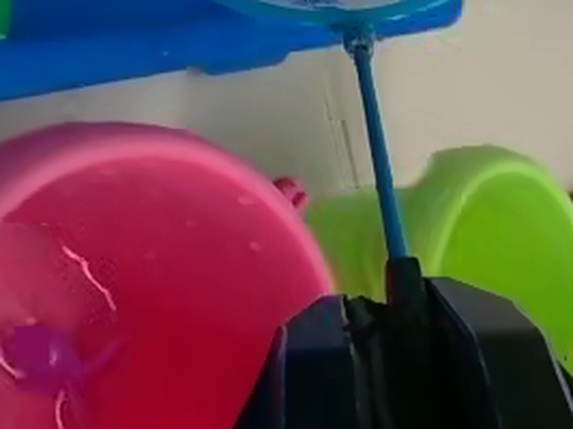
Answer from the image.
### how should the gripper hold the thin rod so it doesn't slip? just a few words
firmly, with jaws squarely around it

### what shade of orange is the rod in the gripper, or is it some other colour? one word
blue

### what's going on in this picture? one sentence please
a dark gripper is holding a thin blue rod above a pale surface, with a pink container holding something purple on the left, a lime green container on the right and a blue object along the top.

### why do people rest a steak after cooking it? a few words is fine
so it keeps its juices

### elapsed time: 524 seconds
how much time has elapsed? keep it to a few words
524 seconds

### What's the spatial distance between the pink bucket near column 67, row 421 and point column 174, row 217? Reply in plain English.
Straight-line distance, the pink bucket near column 67, row 421 to point column 174, row 217: 7.7 centimeters.

### Find out if the pink bucket near column 67, row 421 is farther than 40 centimeters from the camera
no

### Estimate the distance that separates point column 241, row 254 and point column 104, row 54. Use a full sentence.
Between point column 241, row 254 and point column 104, row 54, the distance is 5.3 centimeters.

